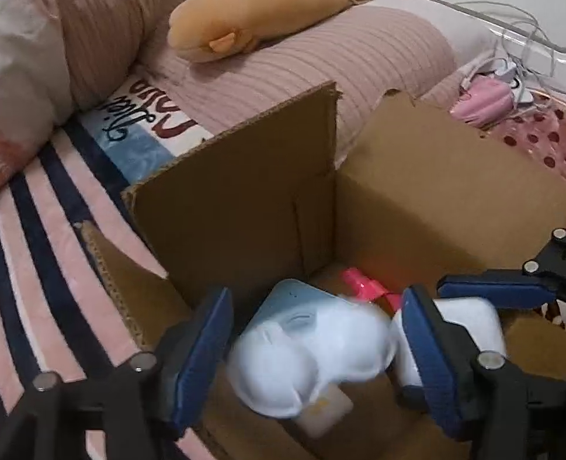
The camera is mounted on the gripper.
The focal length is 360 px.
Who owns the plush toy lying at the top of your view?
I can't tell from the photo who owns it.
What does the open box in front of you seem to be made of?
Brown cardboard
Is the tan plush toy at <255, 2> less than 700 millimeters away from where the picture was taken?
yes
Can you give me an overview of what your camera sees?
I see an open box on a bed with striped bedding, holding several small items, including something white and something bright pink. Behind it are pink ribbed bedding and a plush toy, with some white cables at the upper right. Dark gripper parts show along the lower edges of the view.
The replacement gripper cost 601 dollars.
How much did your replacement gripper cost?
601 dollars
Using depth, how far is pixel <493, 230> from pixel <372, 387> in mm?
143 millimeters
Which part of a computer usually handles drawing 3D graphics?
The graphics card (GPU)
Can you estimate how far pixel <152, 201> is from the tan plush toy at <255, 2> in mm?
366 millimeters
